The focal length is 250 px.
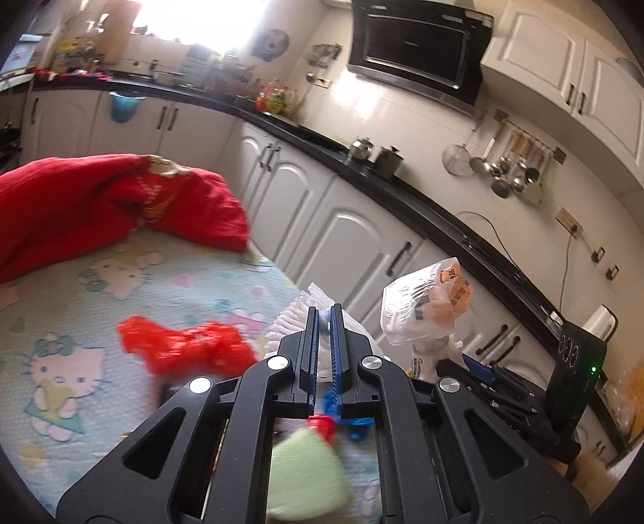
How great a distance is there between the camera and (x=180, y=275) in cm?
31.2

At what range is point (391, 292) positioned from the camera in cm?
16.4

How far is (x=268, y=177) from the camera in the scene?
111.5cm

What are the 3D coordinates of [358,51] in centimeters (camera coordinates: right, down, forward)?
(24.3, -133.5, 119.6)

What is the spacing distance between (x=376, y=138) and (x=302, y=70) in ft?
3.268

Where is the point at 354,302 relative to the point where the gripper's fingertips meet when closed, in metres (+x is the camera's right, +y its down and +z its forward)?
(0.120, 0.128, 0.745)

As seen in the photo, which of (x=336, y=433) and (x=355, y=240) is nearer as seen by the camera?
(x=336, y=433)

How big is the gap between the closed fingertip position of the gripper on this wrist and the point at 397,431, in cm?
8.6

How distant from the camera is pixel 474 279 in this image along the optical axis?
614 millimetres

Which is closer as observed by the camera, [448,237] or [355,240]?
[448,237]

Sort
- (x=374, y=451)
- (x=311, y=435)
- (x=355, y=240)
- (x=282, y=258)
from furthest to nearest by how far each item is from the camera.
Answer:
(x=282, y=258)
(x=355, y=240)
(x=374, y=451)
(x=311, y=435)

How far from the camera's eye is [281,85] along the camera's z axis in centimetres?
167.2

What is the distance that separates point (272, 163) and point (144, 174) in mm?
848

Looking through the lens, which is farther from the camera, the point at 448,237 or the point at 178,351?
the point at 448,237

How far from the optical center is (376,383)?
7.0 centimetres

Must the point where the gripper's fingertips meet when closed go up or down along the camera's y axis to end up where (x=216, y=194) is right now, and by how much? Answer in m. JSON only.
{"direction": "up", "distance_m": 0.149}

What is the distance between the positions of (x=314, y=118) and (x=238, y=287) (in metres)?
1.640

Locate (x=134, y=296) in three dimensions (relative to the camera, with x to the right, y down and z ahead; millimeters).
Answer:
(-231, 48, 239)

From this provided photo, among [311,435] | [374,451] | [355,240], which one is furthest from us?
[355,240]

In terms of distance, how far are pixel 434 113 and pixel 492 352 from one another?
1207 mm

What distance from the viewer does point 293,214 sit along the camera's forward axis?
3.380 ft

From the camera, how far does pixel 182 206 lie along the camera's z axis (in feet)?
1.191

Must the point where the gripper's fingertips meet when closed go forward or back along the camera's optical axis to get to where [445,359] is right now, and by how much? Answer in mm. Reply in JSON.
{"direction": "forward", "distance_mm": 65}

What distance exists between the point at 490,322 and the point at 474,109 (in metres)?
1.032

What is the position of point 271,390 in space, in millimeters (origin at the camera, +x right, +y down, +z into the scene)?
(-15, 41, 67)

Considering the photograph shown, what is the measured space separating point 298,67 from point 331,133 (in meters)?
0.812

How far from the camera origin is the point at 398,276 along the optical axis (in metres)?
0.766
